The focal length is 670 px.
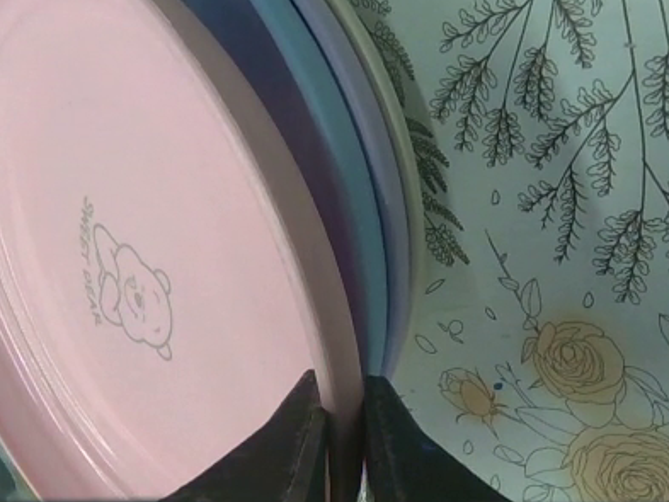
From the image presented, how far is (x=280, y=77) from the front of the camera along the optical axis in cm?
15.0

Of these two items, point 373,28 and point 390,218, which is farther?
point 373,28

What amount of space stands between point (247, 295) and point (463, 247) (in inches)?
2.61

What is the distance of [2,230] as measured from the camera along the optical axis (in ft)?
0.767

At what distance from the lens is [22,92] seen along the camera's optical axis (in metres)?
0.201

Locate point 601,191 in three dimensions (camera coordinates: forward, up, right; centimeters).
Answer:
(16.6, 1.5, 6.7)

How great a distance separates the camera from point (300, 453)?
94 mm

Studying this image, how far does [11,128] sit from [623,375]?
19.6 cm

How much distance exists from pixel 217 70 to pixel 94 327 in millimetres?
133

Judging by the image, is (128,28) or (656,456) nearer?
(128,28)

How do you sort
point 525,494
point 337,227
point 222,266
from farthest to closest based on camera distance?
point 525,494
point 222,266
point 337,227

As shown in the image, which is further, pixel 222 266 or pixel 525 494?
pixel 525 494

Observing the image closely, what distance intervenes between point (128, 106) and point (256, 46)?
1.62 inches

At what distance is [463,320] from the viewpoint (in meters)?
0.203

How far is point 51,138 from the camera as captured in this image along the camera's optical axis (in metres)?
0.202

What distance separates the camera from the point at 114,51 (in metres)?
0.168

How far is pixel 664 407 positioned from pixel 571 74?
92mm

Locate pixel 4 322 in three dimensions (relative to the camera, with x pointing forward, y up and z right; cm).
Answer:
(24.6, -2.6, -12.1)

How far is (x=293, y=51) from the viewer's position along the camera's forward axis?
0.148 m

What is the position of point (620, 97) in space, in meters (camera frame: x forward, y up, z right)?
(0.156, 0.036, 0.067)

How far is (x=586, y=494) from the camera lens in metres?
0.199

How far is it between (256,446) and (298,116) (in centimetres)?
7.7

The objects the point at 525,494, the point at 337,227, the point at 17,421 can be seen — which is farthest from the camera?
the point at 17,421
